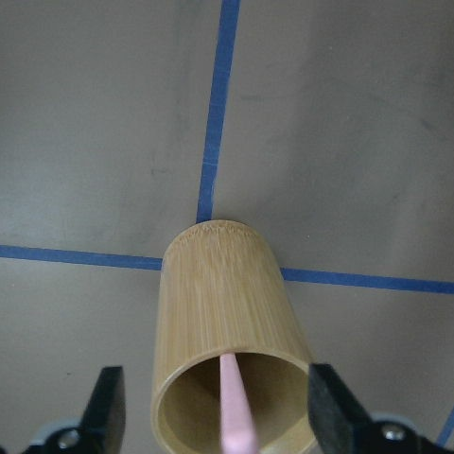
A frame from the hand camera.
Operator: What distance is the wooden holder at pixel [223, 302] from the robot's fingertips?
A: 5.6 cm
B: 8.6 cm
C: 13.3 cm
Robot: A
